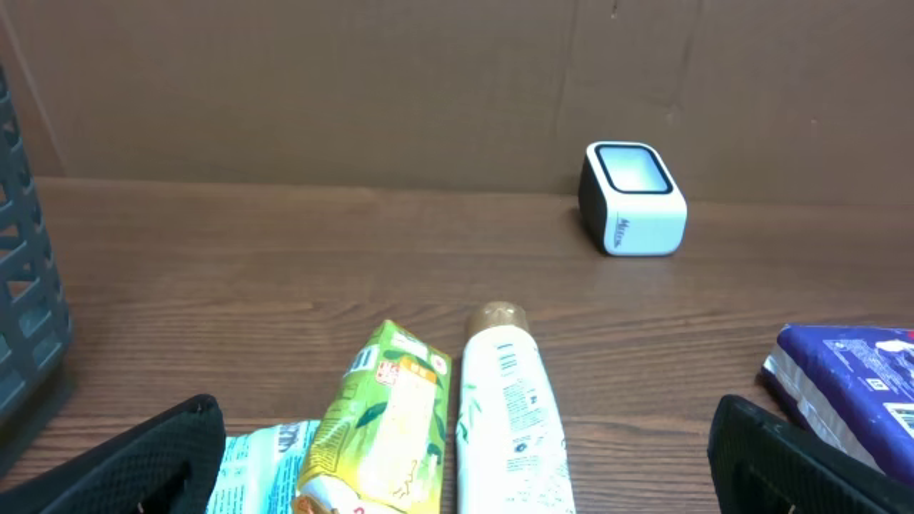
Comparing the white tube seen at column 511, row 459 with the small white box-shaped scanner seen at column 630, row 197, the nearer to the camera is the white tube.
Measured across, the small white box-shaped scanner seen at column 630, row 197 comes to 11.0 centimeters.
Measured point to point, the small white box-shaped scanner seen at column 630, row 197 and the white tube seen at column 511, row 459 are 33.1 centimeters apart.
